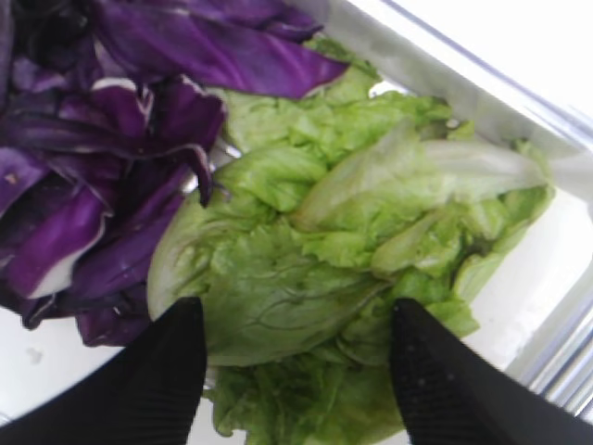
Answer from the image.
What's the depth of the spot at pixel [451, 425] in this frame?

73 millimetres

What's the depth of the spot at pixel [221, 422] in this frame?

143 millimetres

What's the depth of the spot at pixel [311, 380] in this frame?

137 millimetres

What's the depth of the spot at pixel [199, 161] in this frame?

122 millimetres

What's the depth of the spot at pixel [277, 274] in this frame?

130 millimetres

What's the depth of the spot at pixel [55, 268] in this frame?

127 millimetres

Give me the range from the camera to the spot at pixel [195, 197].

134 millimetres

